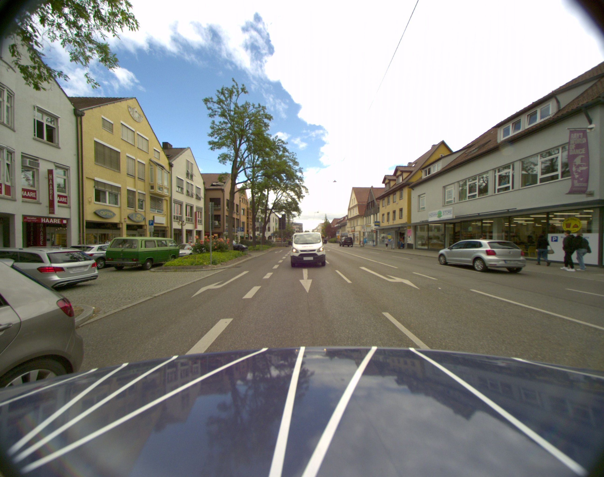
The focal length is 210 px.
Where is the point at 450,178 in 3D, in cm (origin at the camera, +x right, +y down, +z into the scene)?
(1399, -594, 2021)

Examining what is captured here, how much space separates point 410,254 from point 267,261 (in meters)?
13.0

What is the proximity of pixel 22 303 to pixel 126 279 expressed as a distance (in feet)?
33.2

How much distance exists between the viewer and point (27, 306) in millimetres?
1880

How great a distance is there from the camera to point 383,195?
3588 centimetres

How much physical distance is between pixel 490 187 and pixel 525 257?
11.2 metres

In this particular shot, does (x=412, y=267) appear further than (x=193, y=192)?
No

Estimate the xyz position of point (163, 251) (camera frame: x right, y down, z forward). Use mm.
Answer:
(-8996, 700, 13650)

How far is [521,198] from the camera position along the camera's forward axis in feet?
44.8

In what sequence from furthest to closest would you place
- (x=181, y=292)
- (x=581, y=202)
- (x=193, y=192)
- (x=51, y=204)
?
(x=193, y=192) > (x=51, y=204) > (x=581, y=202) > (x=181, y=292)

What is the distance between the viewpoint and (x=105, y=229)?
21492 mm

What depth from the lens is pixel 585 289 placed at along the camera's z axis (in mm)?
6429

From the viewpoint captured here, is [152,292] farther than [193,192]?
No

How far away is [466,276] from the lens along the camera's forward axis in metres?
8.42

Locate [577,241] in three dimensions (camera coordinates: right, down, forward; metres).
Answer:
(12.02, 0.02, 9.31)

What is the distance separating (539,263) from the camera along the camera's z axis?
301 inches

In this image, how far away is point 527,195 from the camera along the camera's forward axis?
43.6 feet

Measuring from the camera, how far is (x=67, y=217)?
15767 mm

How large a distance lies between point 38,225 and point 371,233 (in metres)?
44.3

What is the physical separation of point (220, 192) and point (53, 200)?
91.3ft

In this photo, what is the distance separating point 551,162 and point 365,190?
42.8 meters

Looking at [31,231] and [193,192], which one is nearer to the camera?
[31,231]

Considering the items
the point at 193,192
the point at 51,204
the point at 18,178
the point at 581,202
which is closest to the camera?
the point at 581,202
